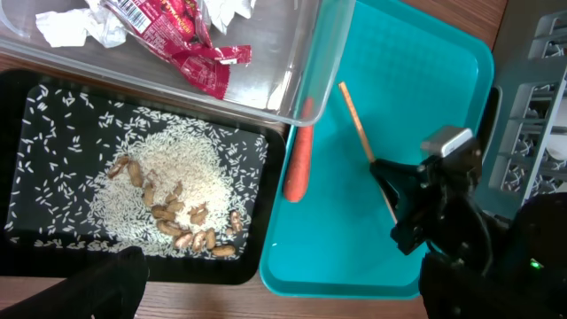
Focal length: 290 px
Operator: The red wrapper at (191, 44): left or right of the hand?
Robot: Measured against the claw, the red wrapper at (191, 44) lies left.
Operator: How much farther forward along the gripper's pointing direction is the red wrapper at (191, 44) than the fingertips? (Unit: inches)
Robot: Only counting the approach direction, the red wrapper at (191, 44) is forward of the fingertip plane by 9.1 in.
